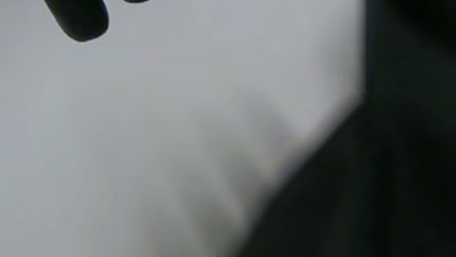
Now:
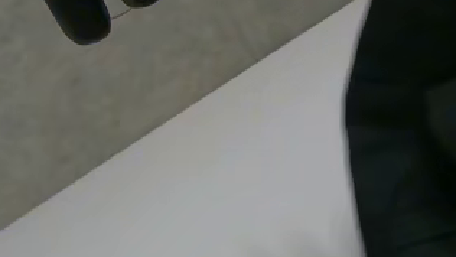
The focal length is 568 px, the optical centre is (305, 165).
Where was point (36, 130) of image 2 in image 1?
out of view
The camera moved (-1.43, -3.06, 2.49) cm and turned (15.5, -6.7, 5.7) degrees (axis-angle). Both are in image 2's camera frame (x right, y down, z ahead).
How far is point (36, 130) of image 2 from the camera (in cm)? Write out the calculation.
In image 1: out of view, so can't triangulate
Depth ≈ 66.2 cm
